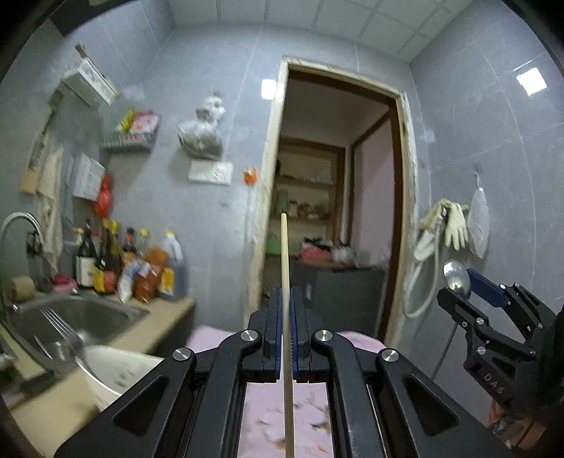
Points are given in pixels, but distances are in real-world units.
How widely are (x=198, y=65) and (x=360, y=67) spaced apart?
902mm

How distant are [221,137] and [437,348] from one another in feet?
4.417

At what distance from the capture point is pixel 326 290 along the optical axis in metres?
1.228

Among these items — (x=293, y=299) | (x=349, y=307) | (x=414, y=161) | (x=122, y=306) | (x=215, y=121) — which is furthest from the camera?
(x=349, y=307)

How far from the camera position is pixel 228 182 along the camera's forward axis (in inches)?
31.91

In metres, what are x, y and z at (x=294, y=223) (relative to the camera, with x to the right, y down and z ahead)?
(0.111, -0.148, 2.213)

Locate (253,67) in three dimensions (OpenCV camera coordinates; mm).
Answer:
(-147, -853, 832)

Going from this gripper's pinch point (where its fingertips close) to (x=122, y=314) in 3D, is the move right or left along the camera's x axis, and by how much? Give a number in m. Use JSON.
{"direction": "left", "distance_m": 0.483}

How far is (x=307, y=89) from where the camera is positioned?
1.556m

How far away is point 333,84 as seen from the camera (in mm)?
998

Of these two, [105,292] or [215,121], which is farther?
[215,121]

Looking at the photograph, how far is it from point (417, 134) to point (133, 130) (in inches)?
55.58

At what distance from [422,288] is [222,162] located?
1104mm

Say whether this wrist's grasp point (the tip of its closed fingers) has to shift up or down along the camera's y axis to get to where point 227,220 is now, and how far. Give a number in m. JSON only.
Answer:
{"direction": "up", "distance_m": 0.103}

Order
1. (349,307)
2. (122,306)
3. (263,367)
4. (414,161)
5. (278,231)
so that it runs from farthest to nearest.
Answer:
(278,231)
(349,307)
(414,161)
(122,306)
(263,367)

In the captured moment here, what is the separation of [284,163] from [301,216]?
59.7cm

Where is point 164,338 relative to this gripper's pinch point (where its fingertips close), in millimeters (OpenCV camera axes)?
(-302, 221, 317)

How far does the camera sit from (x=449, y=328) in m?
0.672

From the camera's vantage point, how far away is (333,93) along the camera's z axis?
5.064 feet

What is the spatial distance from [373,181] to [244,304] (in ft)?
4.619

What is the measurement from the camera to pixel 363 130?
1.785 meters

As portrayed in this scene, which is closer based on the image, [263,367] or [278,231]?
[263,367]

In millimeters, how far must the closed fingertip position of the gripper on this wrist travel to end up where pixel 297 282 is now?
1454

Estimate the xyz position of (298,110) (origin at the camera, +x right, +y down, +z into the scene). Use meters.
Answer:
(0.155, -1.277, 1.908)

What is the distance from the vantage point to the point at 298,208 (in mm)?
2211

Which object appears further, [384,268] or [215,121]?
[384,268]

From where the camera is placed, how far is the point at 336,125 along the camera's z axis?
2.048 m
